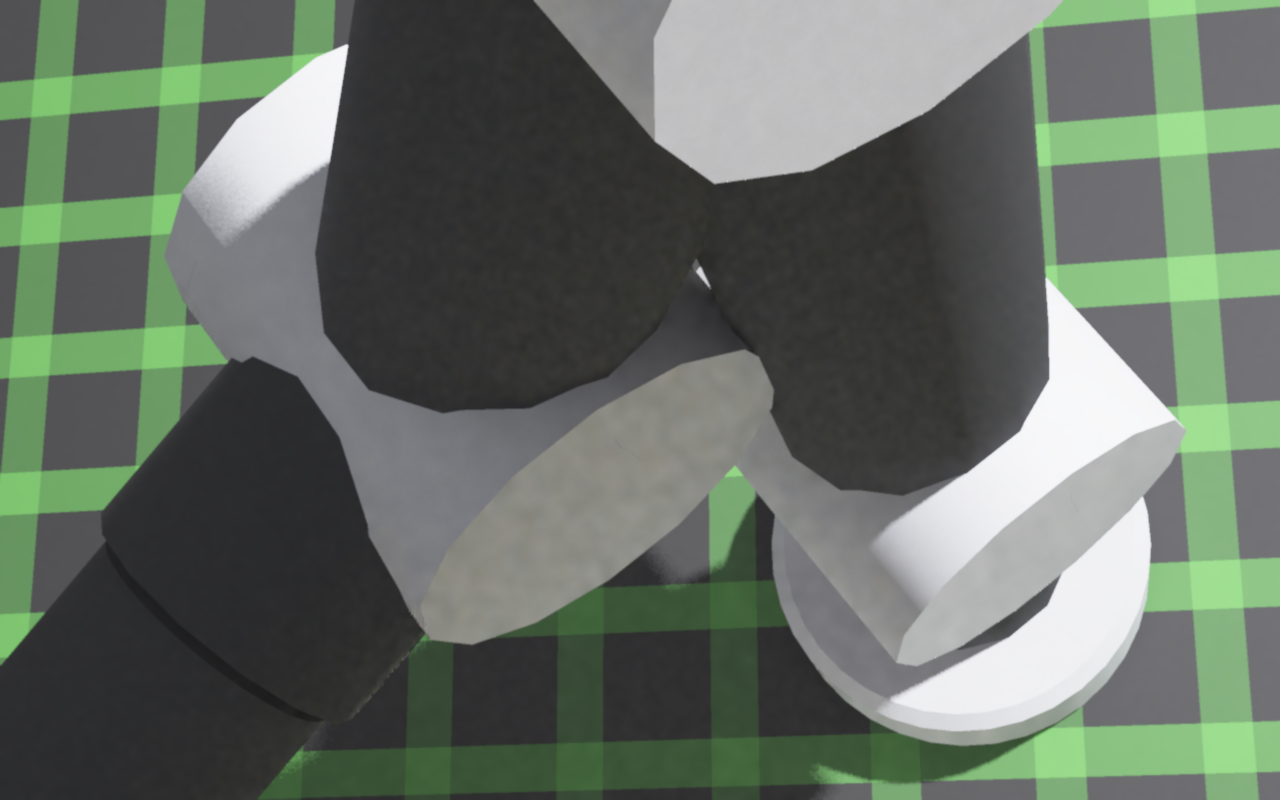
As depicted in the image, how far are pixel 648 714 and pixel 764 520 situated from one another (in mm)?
67

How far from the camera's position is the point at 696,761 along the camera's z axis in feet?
2.154

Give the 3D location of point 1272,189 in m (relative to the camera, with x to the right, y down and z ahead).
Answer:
(0.187, -0.062, 0.671)

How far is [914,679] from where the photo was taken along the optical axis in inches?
24.24

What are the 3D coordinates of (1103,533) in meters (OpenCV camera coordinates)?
(0.105, 0.030, 0.515)

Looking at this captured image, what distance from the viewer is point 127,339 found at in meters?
0.733

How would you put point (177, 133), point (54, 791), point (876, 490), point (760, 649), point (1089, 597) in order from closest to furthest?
point (54, 791)
point (876, 490)
point (1089, 597)
point (760, 649)
point (177, 133)

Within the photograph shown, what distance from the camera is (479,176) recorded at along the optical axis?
0.989 feet

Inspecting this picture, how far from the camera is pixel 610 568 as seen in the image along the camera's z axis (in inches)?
17.35

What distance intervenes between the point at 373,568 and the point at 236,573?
0.024 metres

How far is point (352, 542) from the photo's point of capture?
1.303 ft

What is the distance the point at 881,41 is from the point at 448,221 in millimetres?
96

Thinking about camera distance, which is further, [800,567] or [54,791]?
[800,567]

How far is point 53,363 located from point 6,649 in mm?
94

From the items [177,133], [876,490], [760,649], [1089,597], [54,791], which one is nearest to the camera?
[54,791]

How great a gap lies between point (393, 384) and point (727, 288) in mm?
59

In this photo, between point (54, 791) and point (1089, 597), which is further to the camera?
point (1089, 597)

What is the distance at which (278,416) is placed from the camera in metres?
0.399

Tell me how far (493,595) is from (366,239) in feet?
0.296

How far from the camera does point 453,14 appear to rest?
27.1 centimetres

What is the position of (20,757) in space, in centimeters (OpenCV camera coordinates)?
(-11.0, 6.3, 40.4)

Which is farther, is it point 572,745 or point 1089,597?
point 572,745

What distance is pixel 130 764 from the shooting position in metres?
0.402
